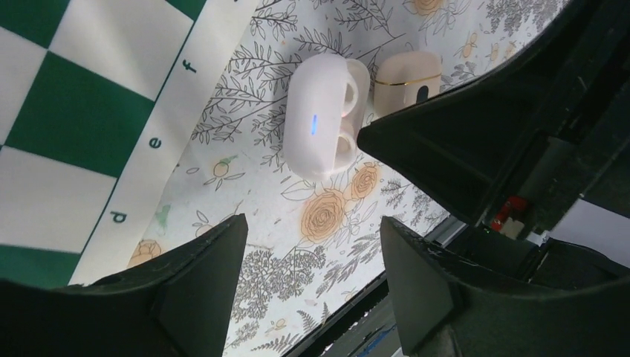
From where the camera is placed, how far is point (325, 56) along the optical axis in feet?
0.528

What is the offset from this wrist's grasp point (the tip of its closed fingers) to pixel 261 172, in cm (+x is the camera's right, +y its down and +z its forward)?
(-2.9, -2.4, 3.3)

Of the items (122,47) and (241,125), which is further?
(241,125)

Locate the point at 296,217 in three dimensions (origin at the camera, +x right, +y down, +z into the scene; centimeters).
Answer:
(-1.3, 2.4, 21.3)

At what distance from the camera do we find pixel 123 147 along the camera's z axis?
0.437ft

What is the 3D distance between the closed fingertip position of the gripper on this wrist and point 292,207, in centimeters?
5.9

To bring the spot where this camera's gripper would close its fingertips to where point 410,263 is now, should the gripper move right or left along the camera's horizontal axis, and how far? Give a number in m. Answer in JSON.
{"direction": "right", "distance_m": 0.033}

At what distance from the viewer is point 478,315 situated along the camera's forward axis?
61mm

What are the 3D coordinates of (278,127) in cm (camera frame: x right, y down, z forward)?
(-2.1, -3.0, 17.8)

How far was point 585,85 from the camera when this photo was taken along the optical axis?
0.351 ft

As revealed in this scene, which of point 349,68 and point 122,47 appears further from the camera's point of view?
point 349,68

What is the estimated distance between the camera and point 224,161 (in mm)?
166

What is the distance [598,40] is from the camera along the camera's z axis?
101 millimetres

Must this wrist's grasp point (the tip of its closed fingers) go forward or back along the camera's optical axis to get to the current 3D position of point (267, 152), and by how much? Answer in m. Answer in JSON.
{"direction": "forward", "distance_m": 0.030}

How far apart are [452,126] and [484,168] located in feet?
0.079

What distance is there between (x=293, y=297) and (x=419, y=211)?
14.8 cm

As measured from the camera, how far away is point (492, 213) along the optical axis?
0.144m

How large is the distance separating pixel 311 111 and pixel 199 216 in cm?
8.0

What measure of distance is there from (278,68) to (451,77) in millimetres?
164

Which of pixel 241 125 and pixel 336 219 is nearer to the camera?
pixel 241 125

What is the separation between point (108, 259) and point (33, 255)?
0.027 metres

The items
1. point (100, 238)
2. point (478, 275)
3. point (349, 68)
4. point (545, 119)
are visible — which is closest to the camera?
point (478, 275)

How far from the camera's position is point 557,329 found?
46 mm

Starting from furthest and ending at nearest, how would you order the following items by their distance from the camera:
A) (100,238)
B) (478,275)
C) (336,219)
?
(336,219) > (100,238) > (478,275)

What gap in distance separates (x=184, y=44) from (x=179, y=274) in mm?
99

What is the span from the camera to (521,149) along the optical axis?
0.126 m

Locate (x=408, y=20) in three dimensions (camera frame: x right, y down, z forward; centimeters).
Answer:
(6.0, -10.5, 20.8)
